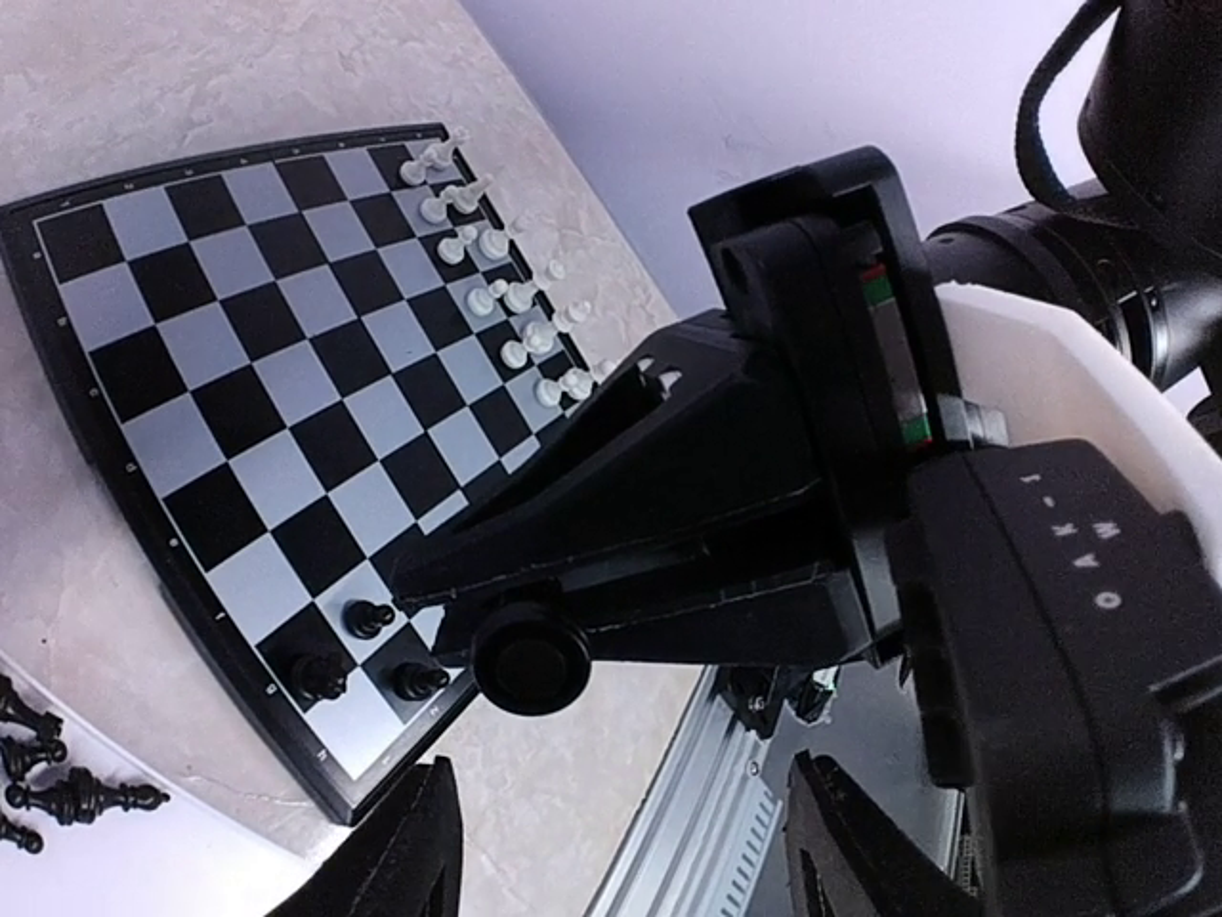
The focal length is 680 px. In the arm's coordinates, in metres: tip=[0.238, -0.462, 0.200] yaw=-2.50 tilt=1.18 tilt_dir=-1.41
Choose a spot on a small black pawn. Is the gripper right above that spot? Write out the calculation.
Small black pawn: pixel (367, 619)
Spot straight below the gripper: (237, 772)
Error right in the image: about 0.036 m
Error up in the image: about 0.064 m
Image right, in the arm's axes = (cos(yaw), sin(yaw)) = (cos(-2.50), sin(-2.50)) = (-0.801, -0.598)
Image up, in the arm's axes = (-sin(yaw), cos(yaw)) = (0.598, -0.801)
Move = error right * image right + error up * image up = 0.036 * (-0.801, -0.598) + 0.064 * (0.598, -0.801) = (0.009, -0.073) m
Goal = tip + move = (0.238, -0.462) + (0.009, -0.073) = (0.247, -0.535) m
Distance to move = sqrt(0.009^2 + (-0.073)^2) = 0.074 m
Lined up (within 0.02 m)? 0.074 >= 0.02, so no
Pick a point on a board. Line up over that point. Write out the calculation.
Board: pixel (281, 386)
Spot straight below the gripper: (237, 772)
Error right in the image: about -0.017 m (measured in the arm's xy plane; from this camera angle, the point appears right of the landing spot)
Error up in the image: about 0.153 m
Image right, in the arm's axes = (cos(yaw), sin(yaw)) = (cos(-2.50), sin(-2.50)) = (-0.801, -0.598)
Image up, in the arm's axes = (-sin(yaw), cos(yaw)) = (0.598, -0.801)
Move = error right * image right + error up * image up = -0.017 * (-0.801, -0.598) + 0.153 * (0.598, -0.801) = (0.105, -0.112) m
Goal = tip + move = (0.238, -0.462) + (0.105, -0.112) = (0.343, -0.574) m
Distance to move = sqrt(0.105^2 + (-0.112)^2) = 0.154 m
Lined up already (within 0.02 m)? 0.154 >= 0.02, so no
